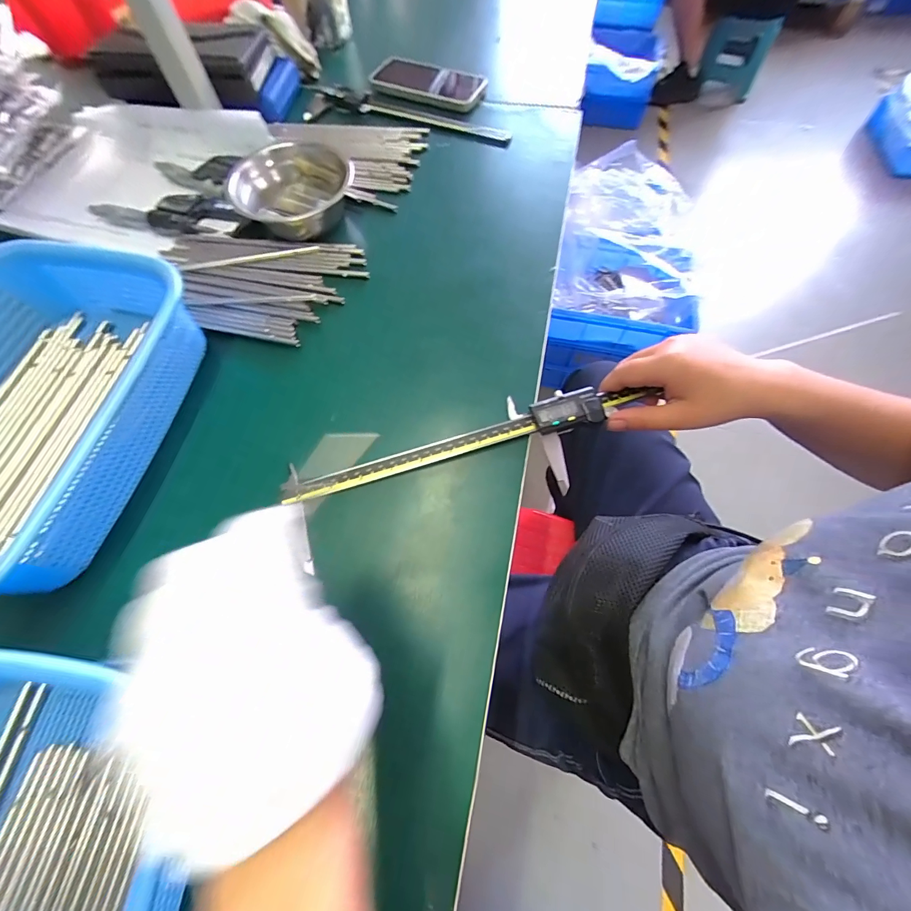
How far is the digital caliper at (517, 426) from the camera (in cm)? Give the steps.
Opposite edges: (281, 488), (662, 393)
Real size ≈ 32.3 cm
Size in the image = sqrt((662 - 281)^2 + (488 - 393)^2) = 393 px
Focal length ≈ 390 px
Distance = focal length * real size / size in the image = 390 * 32.3 / 393 = 32.1 cm
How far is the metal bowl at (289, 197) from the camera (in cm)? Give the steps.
Opposite edges: (225, 186), (349, 186)
Real size ≈ 13.4 cm
Size in the image = 349 - 225 = 124 px
Distance = focal length * real size / size in the image = 390 * 13.4 / 124 = 42.1 cm
